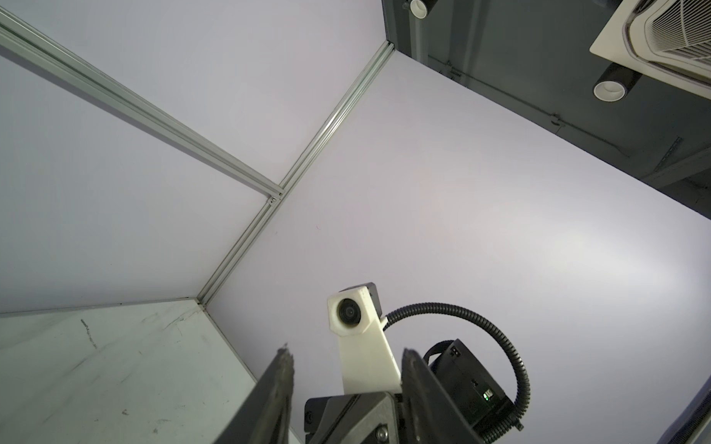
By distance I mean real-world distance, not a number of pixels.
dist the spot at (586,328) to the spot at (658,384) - 145 millimeters
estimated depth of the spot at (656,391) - 545 millimeters
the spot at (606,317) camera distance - 583 millimeters
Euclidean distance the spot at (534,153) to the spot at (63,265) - 1027 millimeters
